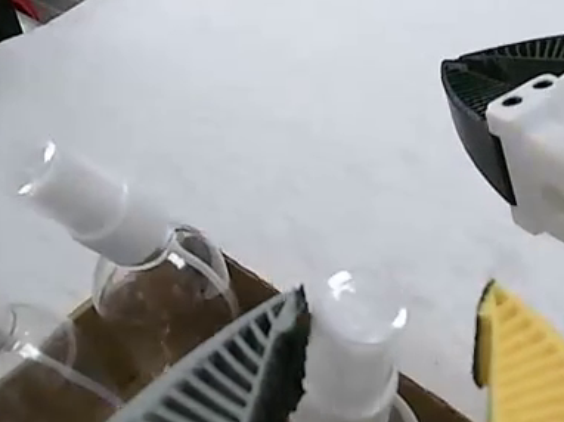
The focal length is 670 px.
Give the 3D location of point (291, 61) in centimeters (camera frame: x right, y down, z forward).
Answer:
(0.6, -9.8, 43.0)

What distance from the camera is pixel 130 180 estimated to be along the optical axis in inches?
14.82

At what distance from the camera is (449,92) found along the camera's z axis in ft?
0.675

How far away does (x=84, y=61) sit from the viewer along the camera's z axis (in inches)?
18.07

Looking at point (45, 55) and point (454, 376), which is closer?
point (454, 376)

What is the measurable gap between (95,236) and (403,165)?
0.672 ft

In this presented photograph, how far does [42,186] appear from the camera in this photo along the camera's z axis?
0.168 metres

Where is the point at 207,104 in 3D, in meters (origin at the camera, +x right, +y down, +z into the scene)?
(-0.045, -0.066, 0.412)

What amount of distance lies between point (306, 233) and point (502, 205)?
10.0 centimetres

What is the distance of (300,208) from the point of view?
0.344 m

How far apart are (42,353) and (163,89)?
253mm

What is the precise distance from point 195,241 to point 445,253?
0.141 m

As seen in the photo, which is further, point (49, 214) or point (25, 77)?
point (25, 77)

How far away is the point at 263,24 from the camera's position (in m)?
0.464

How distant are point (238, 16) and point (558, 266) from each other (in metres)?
0.289

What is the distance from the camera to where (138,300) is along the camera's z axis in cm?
21.1

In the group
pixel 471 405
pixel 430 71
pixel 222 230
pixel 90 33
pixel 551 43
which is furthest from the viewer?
pixel 90 33

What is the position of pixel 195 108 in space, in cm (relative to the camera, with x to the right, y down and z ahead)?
(-5.2, -6.3, 41.1)

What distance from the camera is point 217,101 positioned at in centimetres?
41.3

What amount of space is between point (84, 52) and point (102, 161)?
0.115m

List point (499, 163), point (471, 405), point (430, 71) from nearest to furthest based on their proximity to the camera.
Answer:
point (499, 163)
point (471, 405)
point (430, 71)

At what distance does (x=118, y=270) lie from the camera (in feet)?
0.667

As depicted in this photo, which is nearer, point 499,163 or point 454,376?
point 499,163
